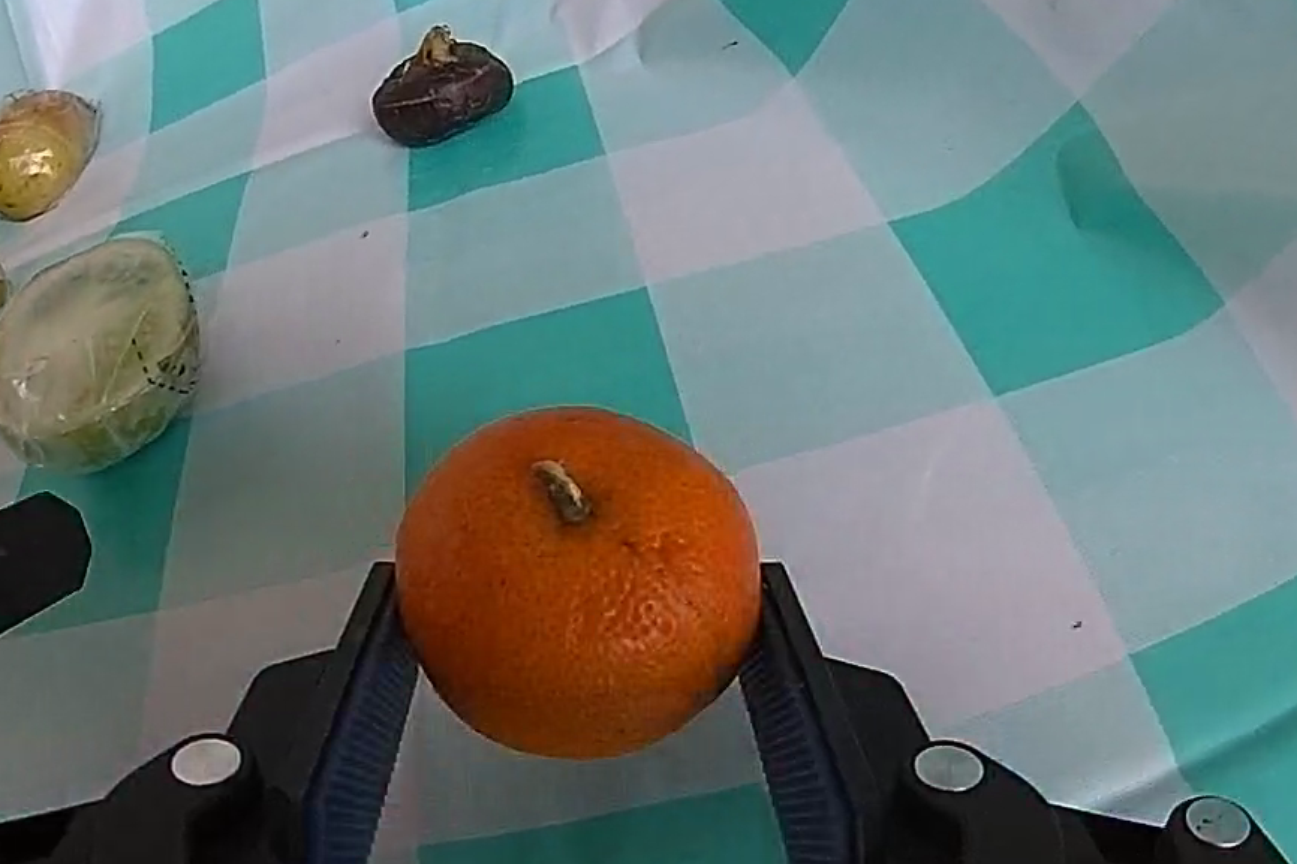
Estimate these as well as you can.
Q: the dark fruit located at (x=450, y=83) how wide
A: 39 millimeters
Q: Can I get the width of the orange located at (x=574, y=562)?
A: 43 millimeters
